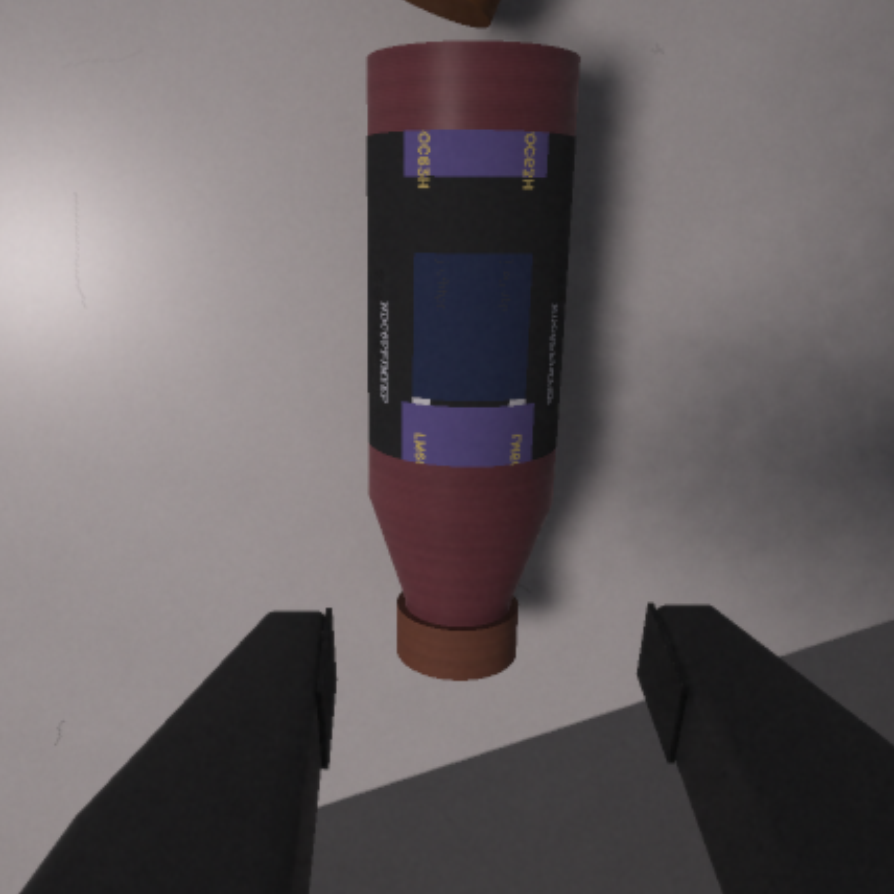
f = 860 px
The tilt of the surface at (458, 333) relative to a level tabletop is 7 degrees.
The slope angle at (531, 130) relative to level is 29 degrees.
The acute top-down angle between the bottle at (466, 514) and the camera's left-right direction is 89 degrees.
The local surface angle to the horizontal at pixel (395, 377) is 45 degrees.
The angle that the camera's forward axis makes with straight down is 16 degrees.
